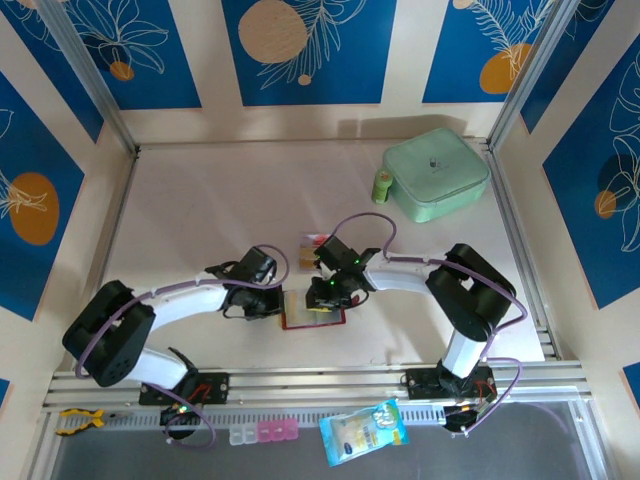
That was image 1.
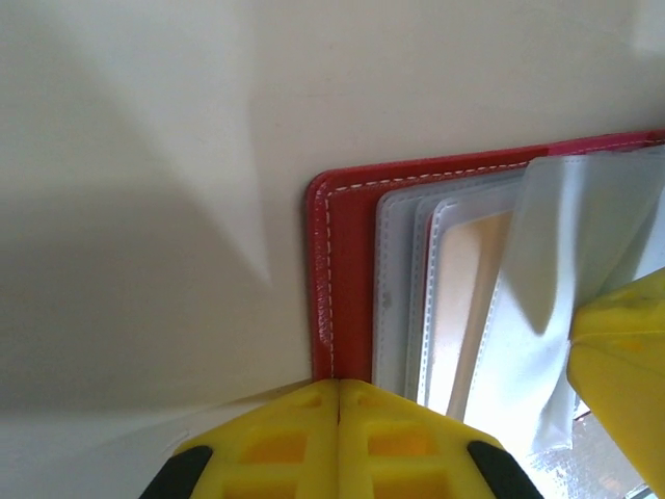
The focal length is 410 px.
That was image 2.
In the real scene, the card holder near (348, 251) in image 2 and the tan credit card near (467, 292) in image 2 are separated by 3.5 centimetres, point to point.
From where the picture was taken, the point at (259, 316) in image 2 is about 8.0 centimetres away.
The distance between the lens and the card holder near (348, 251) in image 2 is 8.1 centimetres.
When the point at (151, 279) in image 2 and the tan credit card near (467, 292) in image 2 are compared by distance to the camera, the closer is the point at (151, 279) in image 2.
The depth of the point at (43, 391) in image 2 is 6.7 centimetres.
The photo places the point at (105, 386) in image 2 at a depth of 7.1 centimetres.
